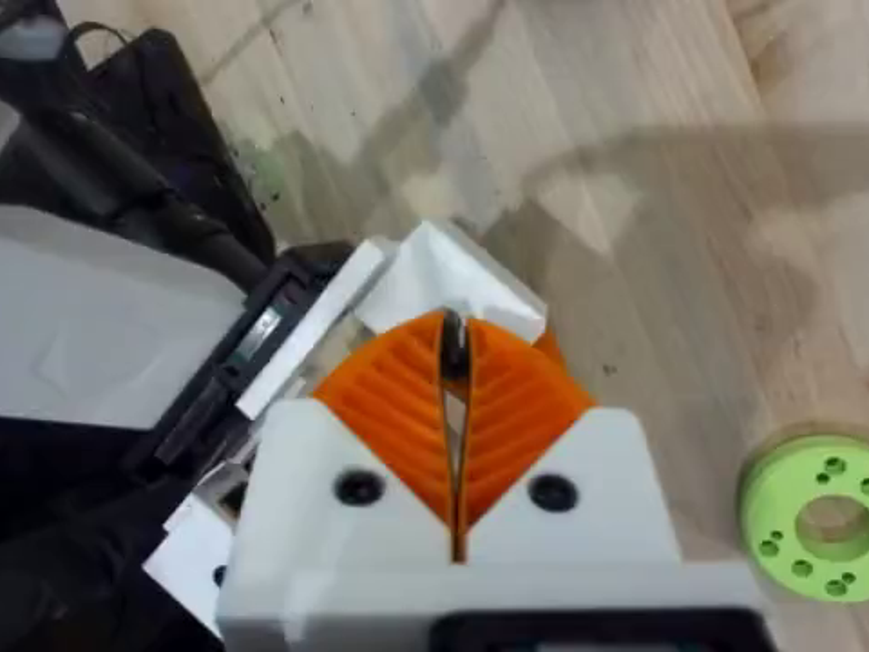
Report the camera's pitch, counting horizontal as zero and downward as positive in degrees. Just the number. 69
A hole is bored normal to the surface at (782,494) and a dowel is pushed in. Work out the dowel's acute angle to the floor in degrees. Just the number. 87
